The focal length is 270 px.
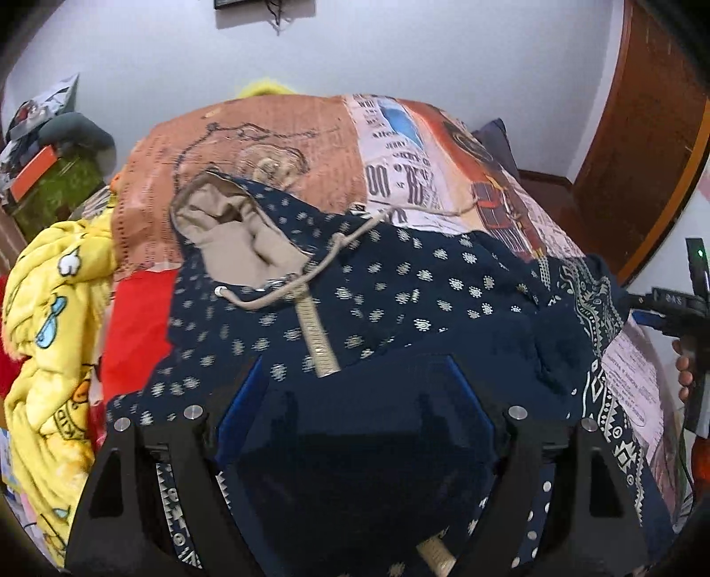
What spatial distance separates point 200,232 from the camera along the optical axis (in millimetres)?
318

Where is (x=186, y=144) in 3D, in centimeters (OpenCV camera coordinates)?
(-26.8, -22.3, 32.6)

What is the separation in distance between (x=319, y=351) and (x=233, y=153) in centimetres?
34.7

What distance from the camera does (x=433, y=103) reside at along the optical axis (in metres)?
1.094

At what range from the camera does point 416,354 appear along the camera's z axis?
17.7 centimetres

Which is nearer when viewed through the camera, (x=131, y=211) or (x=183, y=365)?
(x=183, y=365)

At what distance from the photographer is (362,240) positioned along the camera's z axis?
0.816 feet

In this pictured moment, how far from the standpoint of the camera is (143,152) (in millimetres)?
301

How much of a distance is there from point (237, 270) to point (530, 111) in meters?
1.757

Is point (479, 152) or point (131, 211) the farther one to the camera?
point (479, 152)

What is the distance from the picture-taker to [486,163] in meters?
0.471

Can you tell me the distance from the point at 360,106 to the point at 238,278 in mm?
454

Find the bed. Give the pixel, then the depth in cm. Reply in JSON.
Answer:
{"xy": [275, 147], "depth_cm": 39.9}

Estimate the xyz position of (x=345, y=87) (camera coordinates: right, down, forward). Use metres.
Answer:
(-0.047, -0.890, 0.987)

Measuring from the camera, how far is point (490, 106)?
43.51 inches

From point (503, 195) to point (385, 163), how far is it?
225 millimetres

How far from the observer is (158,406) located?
5.84 inches

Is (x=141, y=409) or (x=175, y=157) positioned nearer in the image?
(x=141, y=409)
